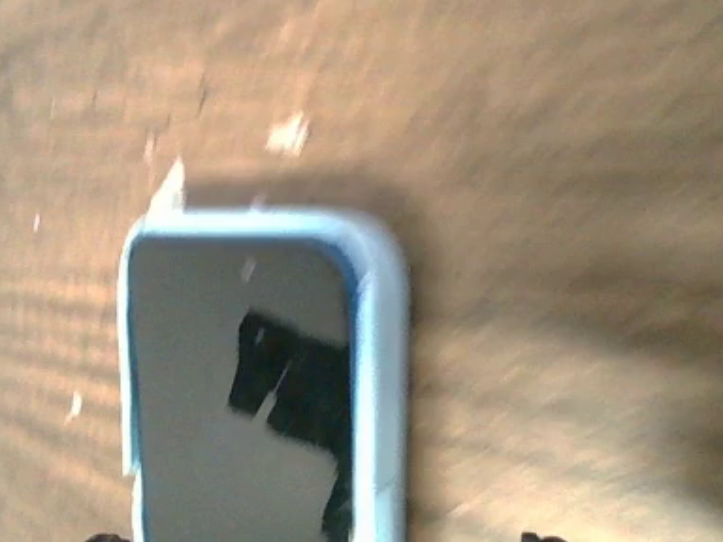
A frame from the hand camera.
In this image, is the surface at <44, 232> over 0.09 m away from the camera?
yes
